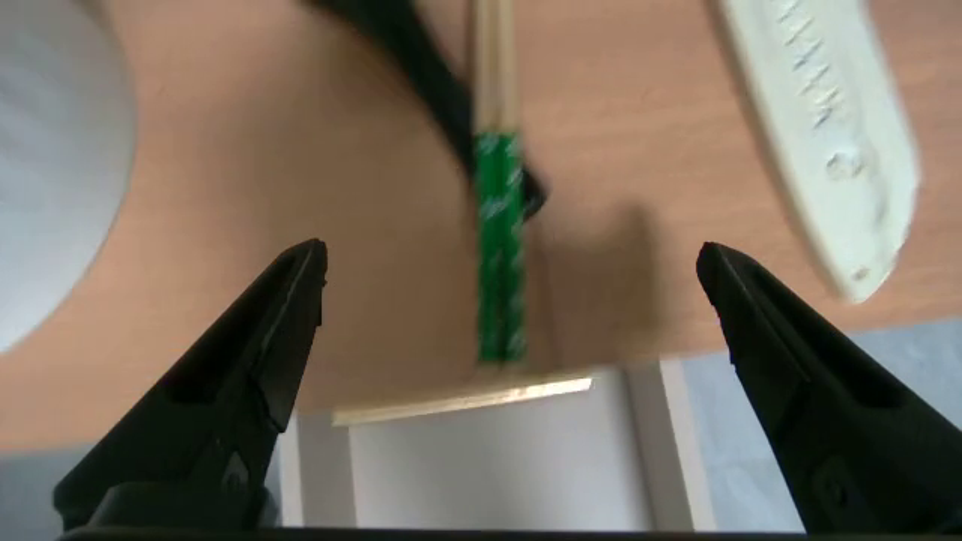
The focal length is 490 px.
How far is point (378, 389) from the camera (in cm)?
18.1
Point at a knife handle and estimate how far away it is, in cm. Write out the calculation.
Position in the image: (824, 134)
Edge pixels: (768, 158), (904, 110)
Size in pixels = sqrt((904 - 768)^2 + (158 - 110)^2) = 144 px
Real size ≈ 5.5 cm
Depth = focal length * real size / size in pixels = 490 * 5.5 / 144 = 18.7 cm
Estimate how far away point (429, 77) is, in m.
0.192
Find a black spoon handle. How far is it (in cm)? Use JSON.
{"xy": [408, 71], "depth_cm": 19.6}
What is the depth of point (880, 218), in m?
0.178
